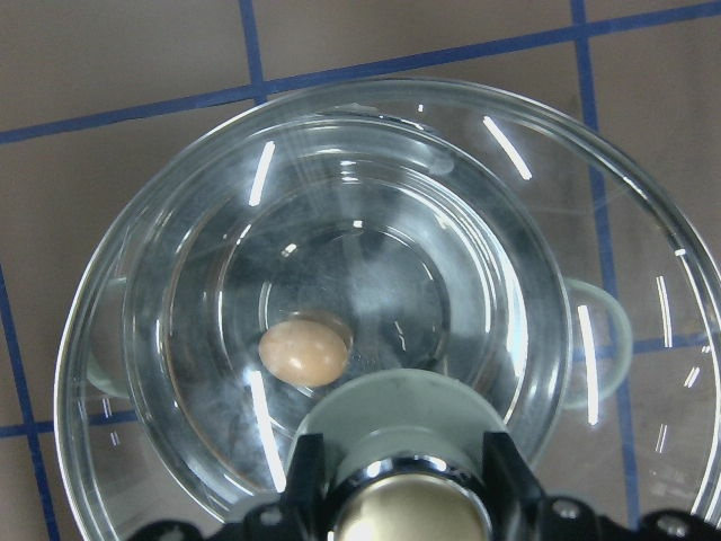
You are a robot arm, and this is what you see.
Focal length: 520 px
(1) How far off is the lid at x=439, y=225 from whoever took this picture (cm)? Digits only.
Solution: 27.6
(2) In the real world, how wide is the tan egg at x=301, y=352 (cm)? Digits only.
Solution: 4.9
